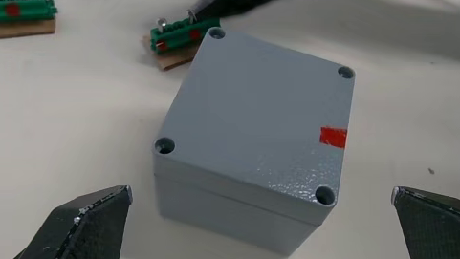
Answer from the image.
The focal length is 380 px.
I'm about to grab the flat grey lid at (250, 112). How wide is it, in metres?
about 0.071 metres
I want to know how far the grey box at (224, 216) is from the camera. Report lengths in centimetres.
about 16.7 centimetres
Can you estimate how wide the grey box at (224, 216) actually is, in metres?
about 0.072 metres
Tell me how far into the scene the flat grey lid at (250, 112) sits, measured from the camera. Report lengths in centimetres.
about 15.7 centimetres
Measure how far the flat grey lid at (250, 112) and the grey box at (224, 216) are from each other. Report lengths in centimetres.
about 4.7 centimetres
